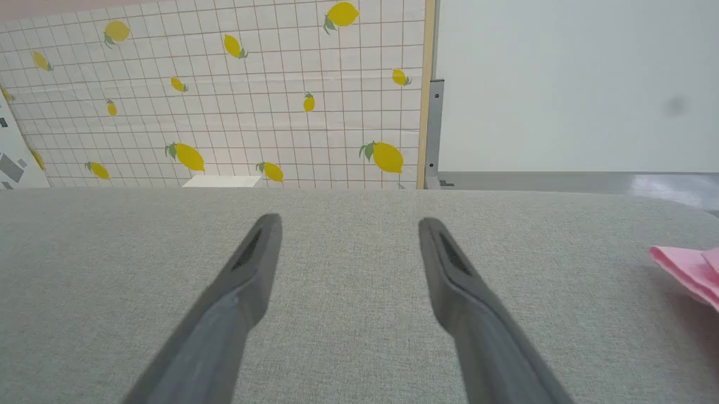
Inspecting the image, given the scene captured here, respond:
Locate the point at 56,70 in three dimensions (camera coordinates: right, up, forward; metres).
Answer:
(-0.882, 0.383, 0.926)

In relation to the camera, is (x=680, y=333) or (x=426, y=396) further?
(x=680, y=333)

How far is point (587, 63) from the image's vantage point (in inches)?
36.09

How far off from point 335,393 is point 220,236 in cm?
21.4

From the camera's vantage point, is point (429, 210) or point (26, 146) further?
point (26, 146)

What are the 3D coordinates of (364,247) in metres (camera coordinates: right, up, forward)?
(0.005, -0.044, 0.338)

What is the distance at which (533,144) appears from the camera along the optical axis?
3.419 ft

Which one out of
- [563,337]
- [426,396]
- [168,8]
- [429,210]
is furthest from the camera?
[168,8]

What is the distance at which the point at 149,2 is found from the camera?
2.676 feet

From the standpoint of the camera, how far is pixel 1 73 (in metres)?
0.944

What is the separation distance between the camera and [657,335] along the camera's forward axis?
244 mm

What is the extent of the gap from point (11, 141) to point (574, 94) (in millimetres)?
1757

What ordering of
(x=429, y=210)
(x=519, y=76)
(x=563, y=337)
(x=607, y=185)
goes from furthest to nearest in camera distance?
(x=607, y=185) > (x=519, y=76) > (x=429, y=210) > (x=563, y=337)

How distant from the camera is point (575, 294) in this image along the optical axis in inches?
10.98

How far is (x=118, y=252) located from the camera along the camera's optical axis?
0.340 metres

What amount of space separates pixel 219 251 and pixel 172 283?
5.3 cm

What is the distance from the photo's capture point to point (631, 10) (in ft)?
2.781

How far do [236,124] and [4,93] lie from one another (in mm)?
774

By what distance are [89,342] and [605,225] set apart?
478 mm

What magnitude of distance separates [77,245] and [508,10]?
997 mm

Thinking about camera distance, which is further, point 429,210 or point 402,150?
point 402,150

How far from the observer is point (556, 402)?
2.34 inches

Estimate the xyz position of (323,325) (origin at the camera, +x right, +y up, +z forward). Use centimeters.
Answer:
(-2.6, -9.1, 25.6)
